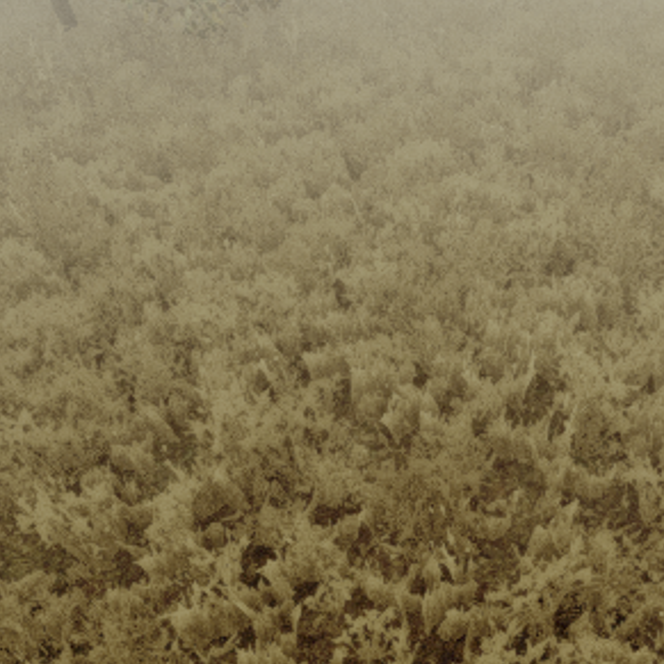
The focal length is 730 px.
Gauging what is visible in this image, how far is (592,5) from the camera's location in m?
12.2

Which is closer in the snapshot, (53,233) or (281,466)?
(281,466)

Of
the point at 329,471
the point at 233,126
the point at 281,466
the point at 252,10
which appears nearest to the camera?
the point at 329,471

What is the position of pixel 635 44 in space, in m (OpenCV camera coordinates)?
(4.43, -4.13, 10.48)

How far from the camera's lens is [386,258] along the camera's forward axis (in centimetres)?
608

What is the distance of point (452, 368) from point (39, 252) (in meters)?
4.97

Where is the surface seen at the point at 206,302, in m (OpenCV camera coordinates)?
(-0.96, -0.21, 6.06)

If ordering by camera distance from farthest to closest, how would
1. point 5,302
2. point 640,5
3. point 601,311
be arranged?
point 640,5 > point 5,302 > point 601,311

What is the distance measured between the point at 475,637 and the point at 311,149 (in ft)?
20.3

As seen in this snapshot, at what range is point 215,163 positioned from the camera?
884 centimetres

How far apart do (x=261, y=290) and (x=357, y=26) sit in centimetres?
649

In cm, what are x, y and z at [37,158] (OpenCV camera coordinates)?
(-347, -204, 957)

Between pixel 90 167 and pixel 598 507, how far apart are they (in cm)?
690

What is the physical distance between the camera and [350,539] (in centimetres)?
436

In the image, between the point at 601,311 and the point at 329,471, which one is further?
the point at 601,311

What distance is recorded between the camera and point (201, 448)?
5299mm

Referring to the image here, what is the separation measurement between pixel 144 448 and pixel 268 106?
586 cm

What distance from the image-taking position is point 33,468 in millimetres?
5181

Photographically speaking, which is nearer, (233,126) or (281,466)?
(281,466)

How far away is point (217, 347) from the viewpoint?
19.6ft

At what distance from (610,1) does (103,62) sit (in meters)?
7.91

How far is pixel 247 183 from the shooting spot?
8.20 meters

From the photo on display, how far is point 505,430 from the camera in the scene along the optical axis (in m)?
4.72
